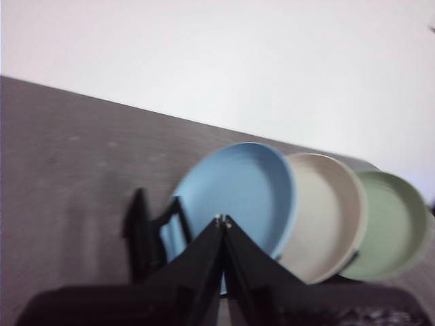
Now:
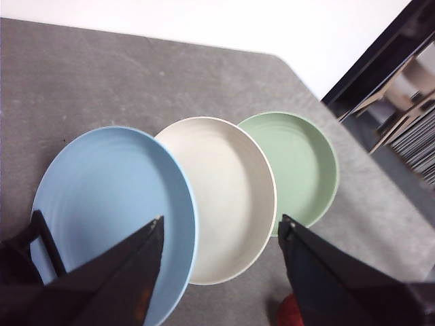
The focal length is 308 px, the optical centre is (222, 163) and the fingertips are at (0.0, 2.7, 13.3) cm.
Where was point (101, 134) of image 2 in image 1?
[233, 148]
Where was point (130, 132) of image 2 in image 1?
[255, 147]
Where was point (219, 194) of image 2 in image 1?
[313, 219]
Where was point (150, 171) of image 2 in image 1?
[263, 183]
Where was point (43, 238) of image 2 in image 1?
[181, 217]
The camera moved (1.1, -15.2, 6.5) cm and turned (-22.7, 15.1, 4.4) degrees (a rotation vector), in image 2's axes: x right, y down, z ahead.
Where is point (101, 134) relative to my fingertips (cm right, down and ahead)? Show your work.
In image 1: (233, 148)
Lens distortion: small
Without the rotation = (233, 148) rotated by (22.7, -15.1, -4.4) degrees = (140, 16)
Disparity in y = 16 - 134 = -118 px
Pixels from centre = 16 - 163 = -147 px
Depth = (focal length × move down - pixels from centre × move ahead) / disparity = (308 × (-15.2) - (-147) × 6.5) / (-118) = (-4681.6 - (-955.5)) / (-118) = -3726.1 / (-118) = 31.6 cm
Right of the camera = (x - centre x) × depth / focal length = (101 - 222) × 31.6 / 308 = -12.4 cm
Down from the camera = (y - centre y) × depth / focal length = (134 - 163) × 31.6 / 308 = -3.0 cm
From the fingertips = (right, down, depth) - fingertips = (-12.4, -3.0, 31.6) - (0.0, 2.7, 13.3) = (-12.4, -5.7, 18.3) cm
If I closed now, would that point be between the fingertips? no
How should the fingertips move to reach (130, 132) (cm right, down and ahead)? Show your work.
In image 1: (255, 147)
Lens distortion: small
Without the rotation = (255, 147) rotated by (22.7, -15.1, -4.4) degrees = (165, 14)
Disparity in y = 14 - 132 = -118 px
Pixels from centre = 14 - 163 = -149 px
Depth = (focal length × move down - pixels from centre × move ahead) / disparity = (308 × (-15.2) - (-149) × 6.5) / (-118) = (-4681.6 - (-968.5)) / (-118) = -3713.1 / (-118) = 31.5 cm
Right of the camera = (x - centre x) × depth / focal length = (130 - 222) × 31.5 / 308 = -9.4 cm
Down from the camera = (y - centre y) × depth / focal length = (132 - 163) × 31.5 / 308 = -3.2 cm
From the fingertips = (right, down, depth) - fingertips = (-9.4, -3.2, 31.5) - (0.0, 2.7, 13.3) = (-9.4, -5.9, 18.2) cm
If I closed now, would that point be between the fingertips? no
